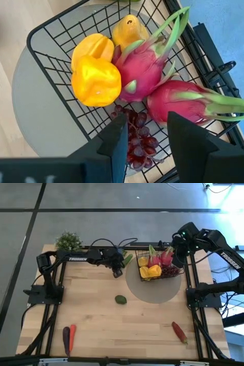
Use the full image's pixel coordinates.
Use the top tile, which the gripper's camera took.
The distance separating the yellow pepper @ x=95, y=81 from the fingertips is 14.9 centimeters.
